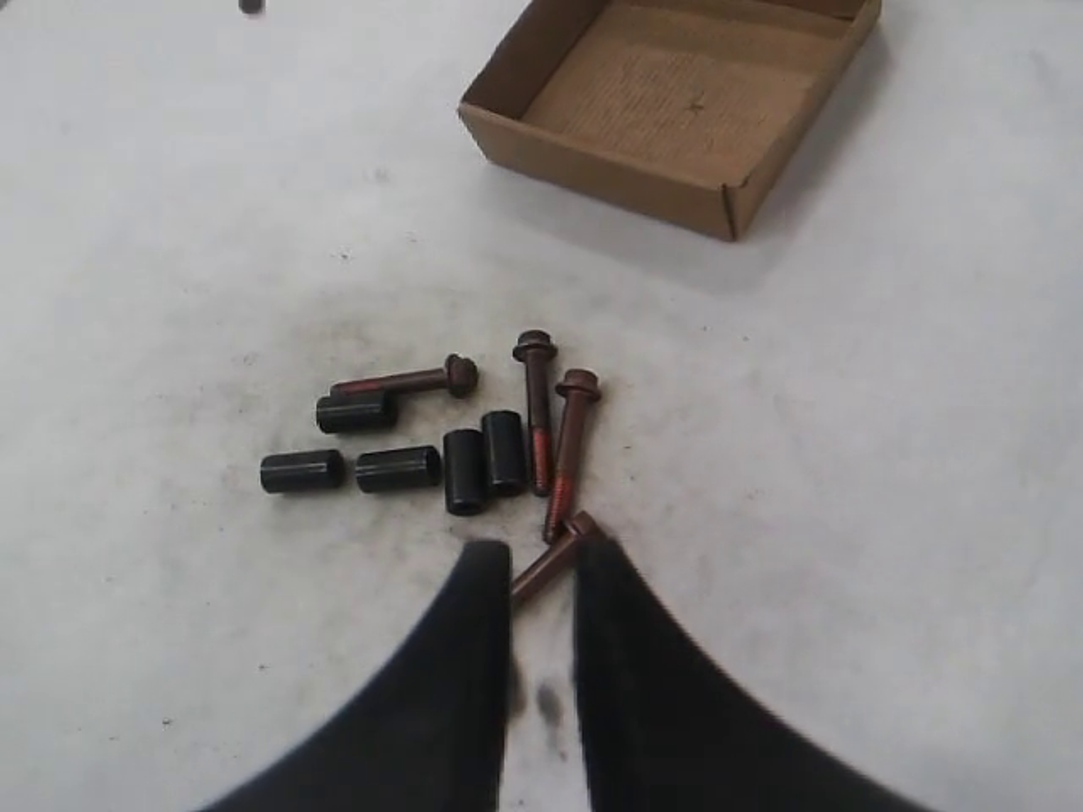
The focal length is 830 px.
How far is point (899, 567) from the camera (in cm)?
29.5
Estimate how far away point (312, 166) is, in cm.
48.4
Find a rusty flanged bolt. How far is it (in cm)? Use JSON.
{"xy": [457, 376], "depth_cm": 36.9}
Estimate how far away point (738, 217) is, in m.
0.36
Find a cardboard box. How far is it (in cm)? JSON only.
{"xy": [664, 109], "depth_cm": 42.6}
